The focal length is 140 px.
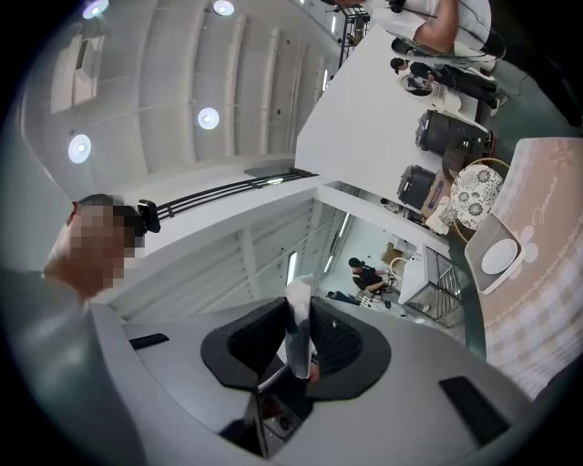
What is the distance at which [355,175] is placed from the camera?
2.64 m

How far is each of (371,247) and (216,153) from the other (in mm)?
6712

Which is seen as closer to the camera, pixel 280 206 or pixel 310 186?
pixel 280 206

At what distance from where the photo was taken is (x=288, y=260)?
2.64 metres

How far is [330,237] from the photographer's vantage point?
4937 millimetres

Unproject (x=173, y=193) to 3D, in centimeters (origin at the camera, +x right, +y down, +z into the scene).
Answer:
(-227.8, -70.0, 201.0)

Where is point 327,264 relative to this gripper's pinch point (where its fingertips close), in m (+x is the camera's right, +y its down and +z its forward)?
(1.349, 1.383, 5.641)

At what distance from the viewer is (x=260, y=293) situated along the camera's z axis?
2.52m

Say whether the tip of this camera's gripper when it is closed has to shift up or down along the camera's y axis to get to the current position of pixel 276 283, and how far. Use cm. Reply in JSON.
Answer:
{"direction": "down", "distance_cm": 123.6}

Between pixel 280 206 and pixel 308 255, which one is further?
pixel 308 255

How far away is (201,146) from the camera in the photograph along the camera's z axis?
333.7 centimetres

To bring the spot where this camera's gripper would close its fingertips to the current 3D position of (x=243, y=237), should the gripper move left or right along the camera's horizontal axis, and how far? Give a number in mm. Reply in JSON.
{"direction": "left", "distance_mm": 646}

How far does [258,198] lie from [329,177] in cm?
205.3

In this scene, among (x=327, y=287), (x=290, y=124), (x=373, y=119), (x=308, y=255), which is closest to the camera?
(x=373, y=119)

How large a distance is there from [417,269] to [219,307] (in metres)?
2.76

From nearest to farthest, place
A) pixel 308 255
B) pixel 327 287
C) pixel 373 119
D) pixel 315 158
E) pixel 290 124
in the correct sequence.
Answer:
pixel 373 119 → pixel 315 158 → pixel 308 255 → pixel 290 124 → pixel 327 287

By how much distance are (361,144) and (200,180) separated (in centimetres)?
342.6

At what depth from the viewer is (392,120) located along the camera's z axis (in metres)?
1.74

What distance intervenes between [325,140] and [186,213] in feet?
9.79

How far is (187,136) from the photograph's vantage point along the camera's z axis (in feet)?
9.24

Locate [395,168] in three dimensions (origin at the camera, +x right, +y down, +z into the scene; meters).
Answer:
(1.819, -1.140, 2.071)

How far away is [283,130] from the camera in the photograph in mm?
5117

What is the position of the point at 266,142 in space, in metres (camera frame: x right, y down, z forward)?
(-1.186, -3.532, 4.864)

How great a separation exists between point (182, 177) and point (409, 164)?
478.5 cm

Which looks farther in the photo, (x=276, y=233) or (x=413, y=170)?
(x=276, y=233)

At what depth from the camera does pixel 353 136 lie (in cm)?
230.6

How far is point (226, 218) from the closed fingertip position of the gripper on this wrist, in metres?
1.34
